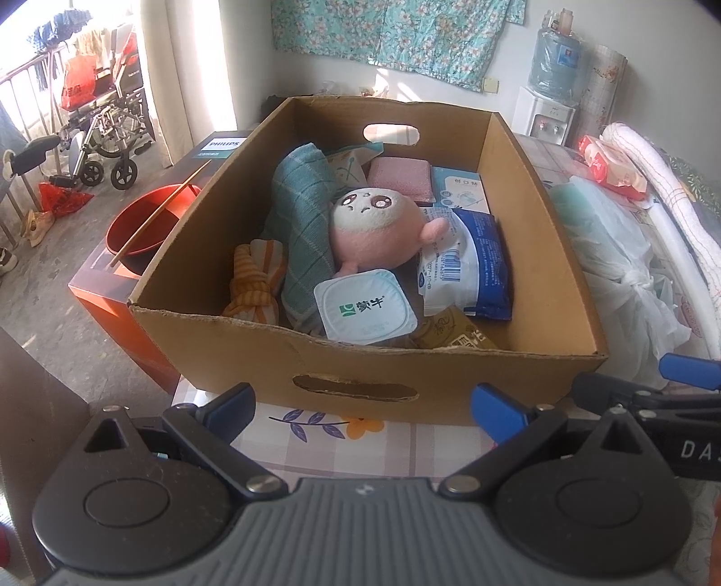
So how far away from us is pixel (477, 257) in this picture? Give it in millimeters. 295 millimetres, roughly.
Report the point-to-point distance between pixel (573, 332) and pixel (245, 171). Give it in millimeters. Roughly 320 millimetres in a straight line.
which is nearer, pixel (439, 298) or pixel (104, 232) Closer: pixel (439, 298)
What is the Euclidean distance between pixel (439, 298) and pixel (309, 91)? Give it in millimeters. The distance is about 1977 millimetres.
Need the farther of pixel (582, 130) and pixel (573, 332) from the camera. Pixel (582, 130) is deeper.
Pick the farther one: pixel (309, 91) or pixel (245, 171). Pixel (309, 91) lies farther out.
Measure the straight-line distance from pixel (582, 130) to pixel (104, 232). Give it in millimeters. They're about 2572 millimetres apart.
